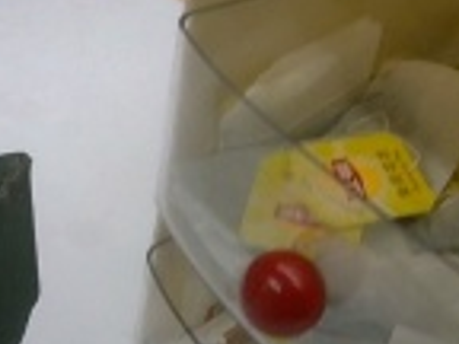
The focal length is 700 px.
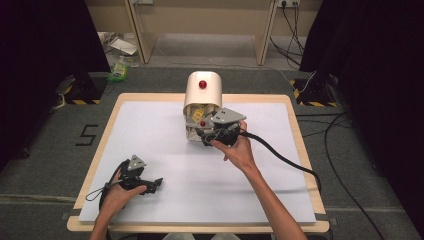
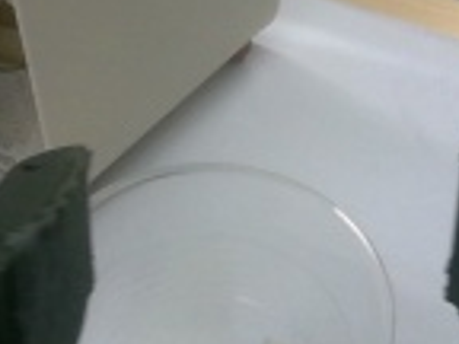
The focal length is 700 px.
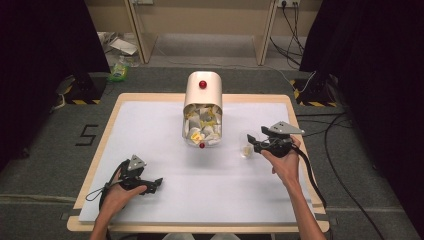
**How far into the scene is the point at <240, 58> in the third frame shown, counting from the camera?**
~34.5 centimetres

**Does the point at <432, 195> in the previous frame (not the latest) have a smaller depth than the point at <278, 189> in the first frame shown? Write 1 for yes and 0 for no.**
0

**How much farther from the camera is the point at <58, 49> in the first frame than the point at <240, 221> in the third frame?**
26.2 centimetres

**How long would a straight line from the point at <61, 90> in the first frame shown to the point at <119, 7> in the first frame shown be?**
~10.8 centimetres

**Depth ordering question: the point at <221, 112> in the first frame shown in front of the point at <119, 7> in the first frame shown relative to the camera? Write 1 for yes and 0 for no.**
1

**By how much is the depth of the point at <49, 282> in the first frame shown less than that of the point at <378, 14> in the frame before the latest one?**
7.8 centimetres

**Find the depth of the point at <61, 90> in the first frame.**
~40.0 centimetres

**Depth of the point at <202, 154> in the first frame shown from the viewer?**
~17.1 centimetres

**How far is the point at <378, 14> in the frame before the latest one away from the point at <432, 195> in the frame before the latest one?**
~13.4 centimetres

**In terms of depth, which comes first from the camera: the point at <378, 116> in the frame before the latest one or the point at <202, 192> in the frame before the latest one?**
The point at <202, 192> in the frame before the latest one

